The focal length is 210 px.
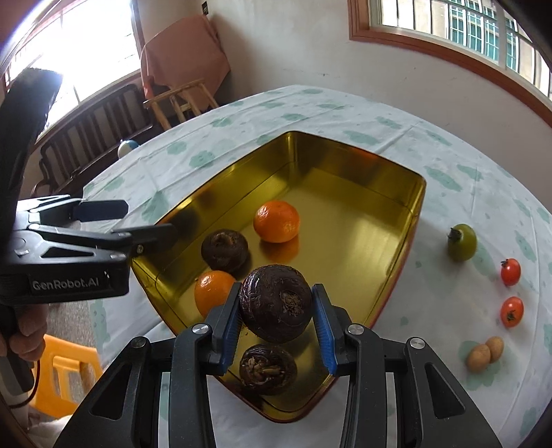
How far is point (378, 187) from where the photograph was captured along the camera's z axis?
0.22 meters

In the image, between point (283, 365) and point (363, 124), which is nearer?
point (283, 365)

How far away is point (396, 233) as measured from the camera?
0.19 meters

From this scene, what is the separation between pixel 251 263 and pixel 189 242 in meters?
0.07

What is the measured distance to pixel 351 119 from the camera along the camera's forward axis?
14.93 inches

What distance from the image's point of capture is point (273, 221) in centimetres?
17.6

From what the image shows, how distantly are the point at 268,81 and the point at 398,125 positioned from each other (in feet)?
4.80

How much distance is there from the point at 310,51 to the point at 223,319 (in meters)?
1.44

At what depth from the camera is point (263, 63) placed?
4.245 ft

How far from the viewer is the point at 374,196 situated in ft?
0.74

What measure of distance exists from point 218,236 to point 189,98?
1.18 metres

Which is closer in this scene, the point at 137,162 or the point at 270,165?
the point at 270,165

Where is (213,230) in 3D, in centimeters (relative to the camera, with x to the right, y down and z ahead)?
(-6.5, -0.4, 21.5)

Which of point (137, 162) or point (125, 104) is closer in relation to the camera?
point (137, 162)

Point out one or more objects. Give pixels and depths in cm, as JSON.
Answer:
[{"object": "rectangular metal tin", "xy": [397, 193], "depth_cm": 20.6}]

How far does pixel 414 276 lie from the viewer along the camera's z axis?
6.28 inches

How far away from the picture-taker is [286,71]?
117.9cm

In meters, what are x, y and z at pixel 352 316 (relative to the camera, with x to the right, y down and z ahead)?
(0.058, 0.064, 0.147)
